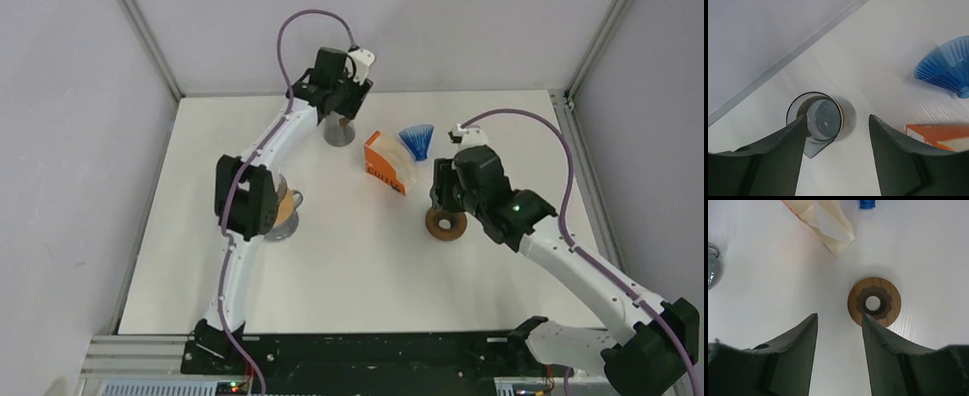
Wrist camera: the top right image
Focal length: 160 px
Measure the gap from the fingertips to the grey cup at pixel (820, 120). 175 millimeters
